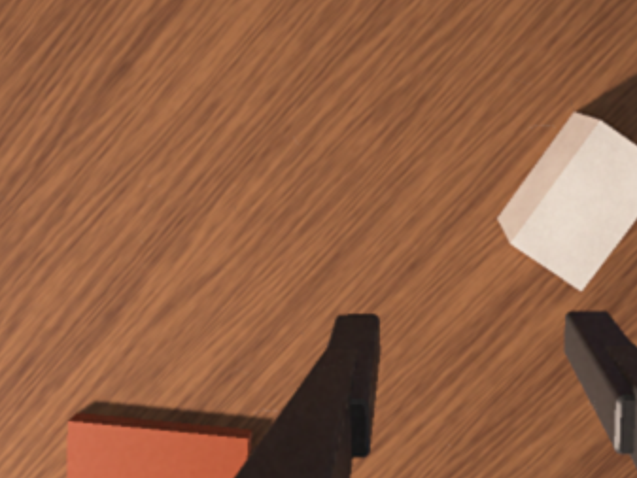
The z-distance from the camera to point (x=154, y=25) is 257 mm.
From where the picture was taken, the block located at (x=581, y=199) is about 214 mm away.
The range from the camera to point (x=405, y=395) is 284 mm.
A straight line from the block located at (x=581, y=199) to point (x=152, y=426) would be 200 mm long.
distance from point (x=405, y=395) to point (x=199, y=182) is roughly 123 mm
